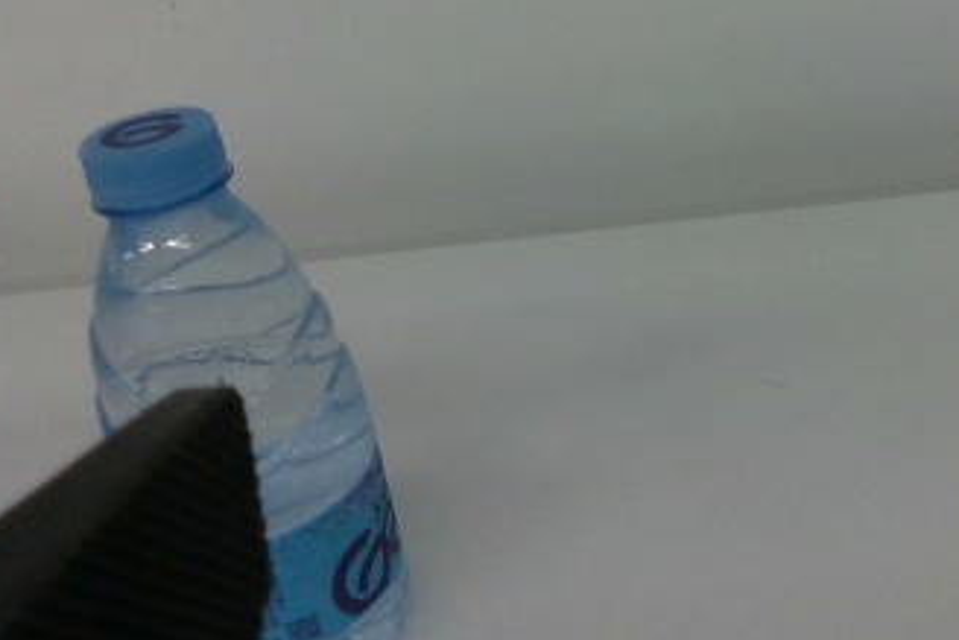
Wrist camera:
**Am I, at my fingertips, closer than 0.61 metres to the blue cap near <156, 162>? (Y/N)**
Y

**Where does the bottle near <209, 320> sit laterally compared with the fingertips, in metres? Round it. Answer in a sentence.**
In the left-right direction, the bottle near <209, 320> is displaced from the claw by 0.12 metres to the left.

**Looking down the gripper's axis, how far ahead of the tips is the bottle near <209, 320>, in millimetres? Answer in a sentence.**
Along the gripper's pointing direction, the bottle near <209, 320> lies ahead of the fingertips by 188 millimetres.

